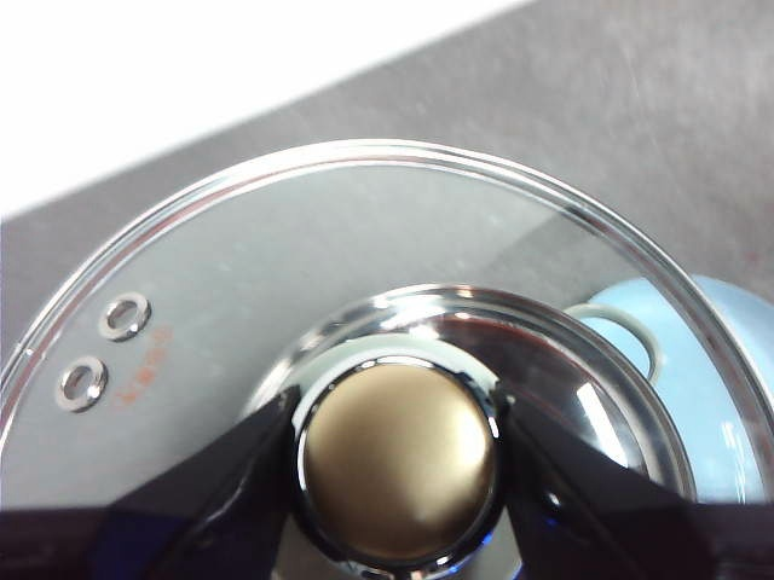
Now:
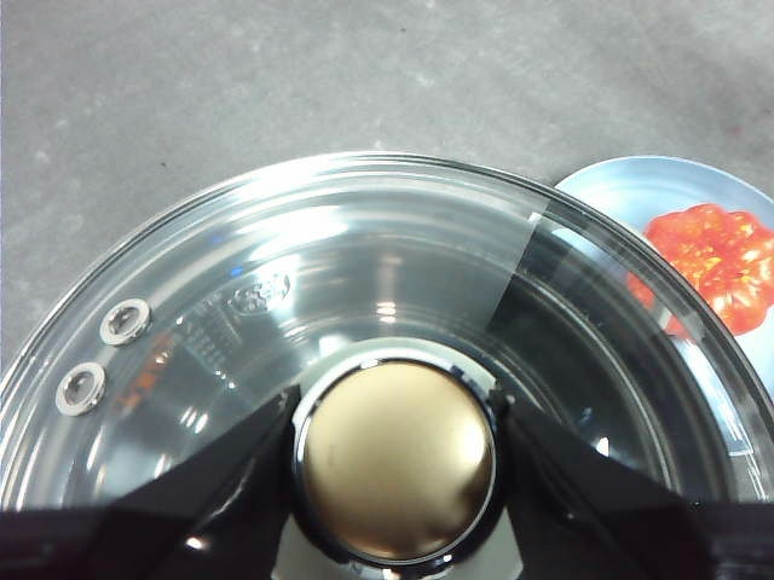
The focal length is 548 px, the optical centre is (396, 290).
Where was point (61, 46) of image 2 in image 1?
hidden
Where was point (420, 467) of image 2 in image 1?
moved
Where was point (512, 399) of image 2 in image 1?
on the gripper
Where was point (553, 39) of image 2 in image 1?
[600, 187]
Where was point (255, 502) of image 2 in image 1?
on the gripper
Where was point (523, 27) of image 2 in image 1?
[576, 178]
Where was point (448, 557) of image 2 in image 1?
moved
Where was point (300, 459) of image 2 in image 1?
moved
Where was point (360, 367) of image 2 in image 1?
moved
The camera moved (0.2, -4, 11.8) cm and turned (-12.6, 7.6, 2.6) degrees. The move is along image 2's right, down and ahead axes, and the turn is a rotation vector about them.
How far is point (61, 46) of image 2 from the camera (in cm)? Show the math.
Match in image 1: hidden, so can't triangulate
Depth ≈ 44.3 cm
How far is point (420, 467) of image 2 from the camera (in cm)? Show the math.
Match in image 1: it moved, so can't triangulate
Depth ≈ 10.3 cm
